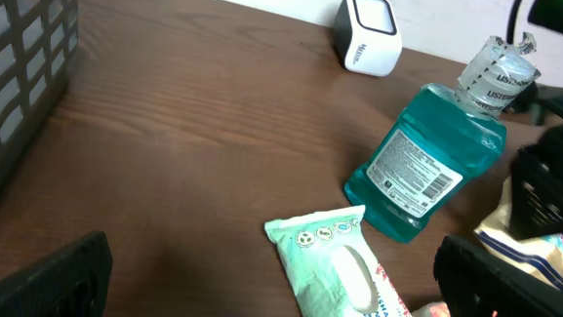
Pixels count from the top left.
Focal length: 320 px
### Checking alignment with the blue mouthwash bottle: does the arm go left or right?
right

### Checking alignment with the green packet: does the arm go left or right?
right

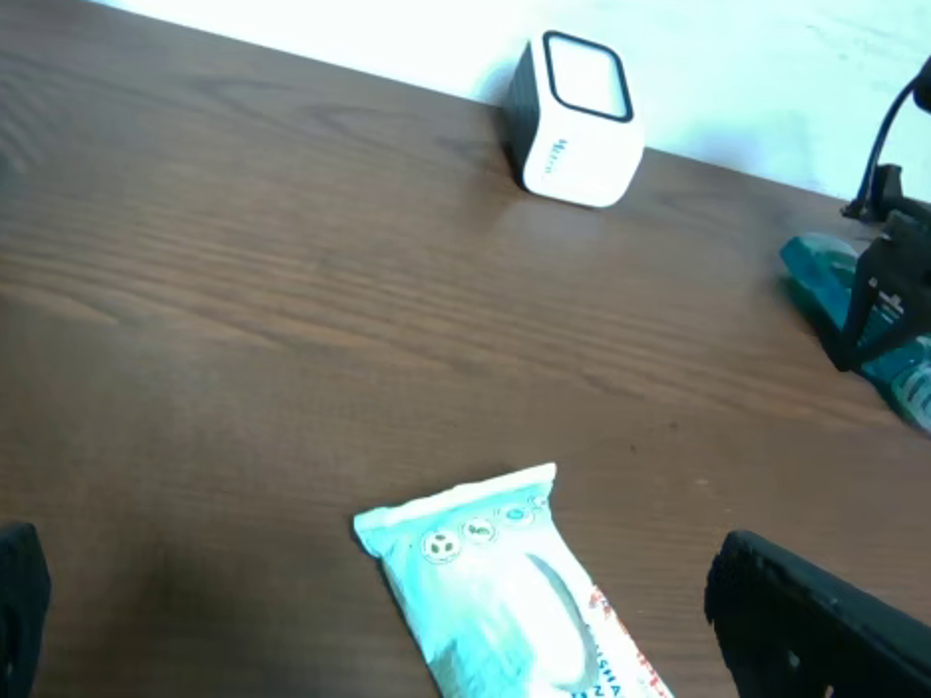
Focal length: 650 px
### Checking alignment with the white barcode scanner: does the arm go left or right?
right

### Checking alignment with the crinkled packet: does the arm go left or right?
right

